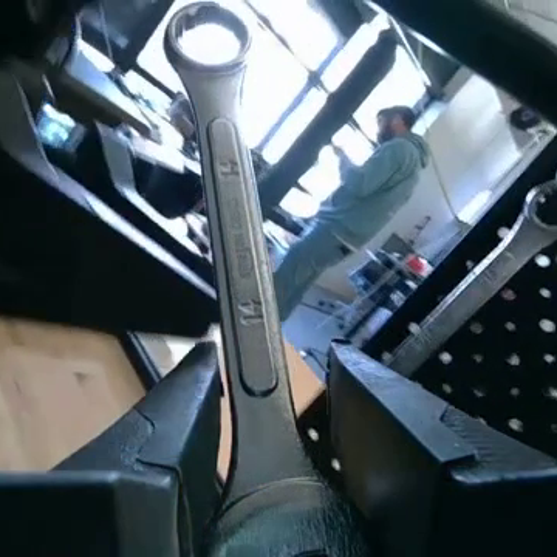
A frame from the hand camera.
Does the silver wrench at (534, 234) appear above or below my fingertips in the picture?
above
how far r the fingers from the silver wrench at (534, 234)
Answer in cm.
16.2 centimeters
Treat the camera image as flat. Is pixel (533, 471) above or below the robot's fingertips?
below
